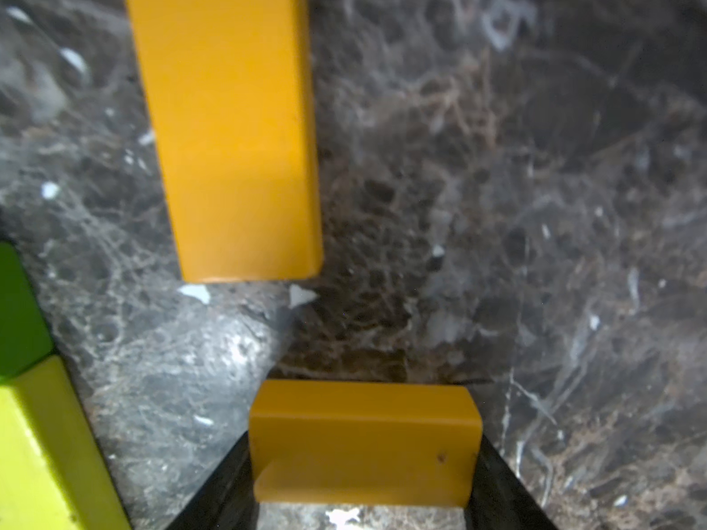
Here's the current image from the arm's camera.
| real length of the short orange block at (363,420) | 6.0cm |
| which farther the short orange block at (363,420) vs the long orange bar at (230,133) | the short orange block |
